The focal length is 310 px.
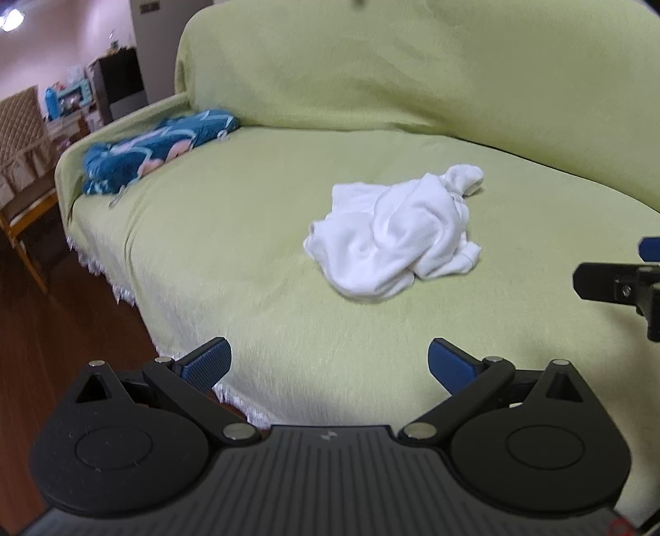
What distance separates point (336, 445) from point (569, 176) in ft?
2.16

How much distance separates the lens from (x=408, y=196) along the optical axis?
1.021 ft

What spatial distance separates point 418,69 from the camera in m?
0.57

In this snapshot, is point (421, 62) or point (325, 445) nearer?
point (325, 445)

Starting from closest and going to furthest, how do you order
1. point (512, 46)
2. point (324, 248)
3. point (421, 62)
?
point (324, 248)
point (512, 46)
point (421, 62)

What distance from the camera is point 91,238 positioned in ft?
2.18

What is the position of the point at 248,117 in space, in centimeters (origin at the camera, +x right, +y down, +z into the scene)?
(-27.5, -49.3, 90.1)

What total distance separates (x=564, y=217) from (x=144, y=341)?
1.18 m

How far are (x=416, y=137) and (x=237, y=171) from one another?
0.41 meters

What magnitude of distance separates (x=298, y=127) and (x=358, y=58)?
0.28m

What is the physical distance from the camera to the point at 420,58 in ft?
1.81

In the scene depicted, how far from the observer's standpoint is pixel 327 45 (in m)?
0.64

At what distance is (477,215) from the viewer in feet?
1.24

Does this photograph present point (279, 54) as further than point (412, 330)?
Yes

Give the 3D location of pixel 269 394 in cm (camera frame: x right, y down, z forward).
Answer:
(-6.7, 13.5, 30.6)

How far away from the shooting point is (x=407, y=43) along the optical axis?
54.5cm

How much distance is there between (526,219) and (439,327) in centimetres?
23.3

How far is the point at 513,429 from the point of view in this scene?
0.177 feet

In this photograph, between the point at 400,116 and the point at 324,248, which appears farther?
the point at 400,116

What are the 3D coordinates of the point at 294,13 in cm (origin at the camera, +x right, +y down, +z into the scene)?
(-10.3, -69.3, 62.2)

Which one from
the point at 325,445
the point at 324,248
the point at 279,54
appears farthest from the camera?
the point at 279,54

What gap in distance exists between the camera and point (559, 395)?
0.250 feet

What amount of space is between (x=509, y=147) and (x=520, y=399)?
0.65 meters
